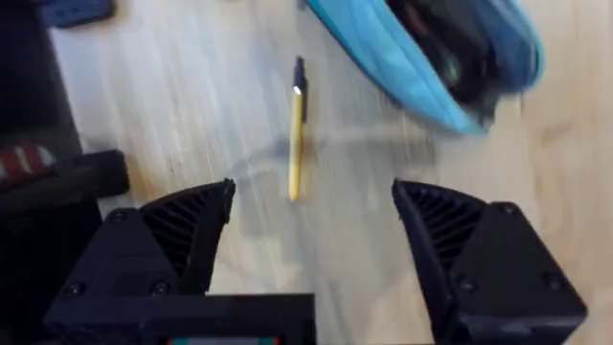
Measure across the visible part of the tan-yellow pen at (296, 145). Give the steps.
True size ≈ 14.5 cm
Edges: (294, 200), (300, 58)
Size in pixels = √((300 − 294)² + (200 − 58)²) = 142 px
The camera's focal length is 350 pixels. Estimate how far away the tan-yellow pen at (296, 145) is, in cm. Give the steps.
Distance from the camera = focal length × true size ÷ size in pixels = 350 × 14.5 ÷ 142 = 35.7 cm
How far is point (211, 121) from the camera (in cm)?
36.5
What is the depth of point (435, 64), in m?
0.311
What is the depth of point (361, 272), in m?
0.376
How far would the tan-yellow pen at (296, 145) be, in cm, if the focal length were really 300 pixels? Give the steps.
Distance from the camera = focal length × true size ÷ size in pixels = 300 × 14.5 ÷ 142 = 30.6 cm
